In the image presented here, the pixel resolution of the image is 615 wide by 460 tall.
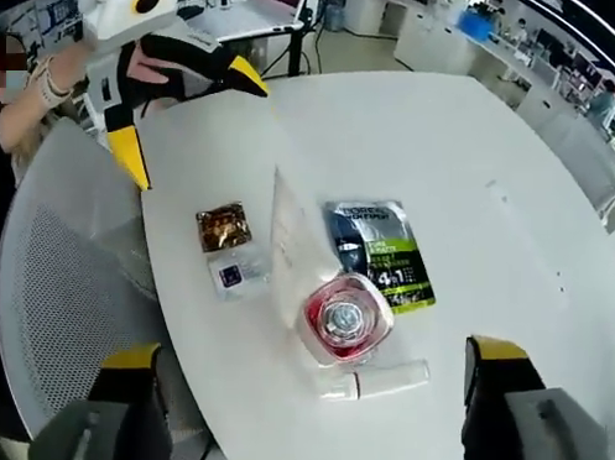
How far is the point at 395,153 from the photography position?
426 millimetres

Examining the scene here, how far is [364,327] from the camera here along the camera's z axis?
114 mm

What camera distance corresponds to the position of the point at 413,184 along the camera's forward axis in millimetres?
391

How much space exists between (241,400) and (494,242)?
1.390 ft

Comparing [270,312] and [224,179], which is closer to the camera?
[270,312]

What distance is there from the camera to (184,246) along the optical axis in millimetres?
300

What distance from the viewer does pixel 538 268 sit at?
33.2 centimetres

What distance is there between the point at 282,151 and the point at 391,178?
0.18 m

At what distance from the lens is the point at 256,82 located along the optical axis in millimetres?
185

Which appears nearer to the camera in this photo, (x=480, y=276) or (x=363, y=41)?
(x=480, y=276)

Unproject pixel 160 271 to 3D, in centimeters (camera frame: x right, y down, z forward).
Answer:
(-17.9, 5.0, 27.9)

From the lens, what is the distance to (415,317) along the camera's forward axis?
28.0cm

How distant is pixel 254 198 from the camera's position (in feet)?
1.14

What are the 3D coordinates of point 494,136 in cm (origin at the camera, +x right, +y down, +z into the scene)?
(49.6, -25.2, 53.3)

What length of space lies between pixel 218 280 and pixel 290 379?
0.441 ft

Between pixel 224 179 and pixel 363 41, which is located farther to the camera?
pixel 363 41

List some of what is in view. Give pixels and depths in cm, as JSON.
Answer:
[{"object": "small tube", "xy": [373, 381], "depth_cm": 21.5}]

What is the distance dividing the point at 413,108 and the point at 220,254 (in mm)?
523
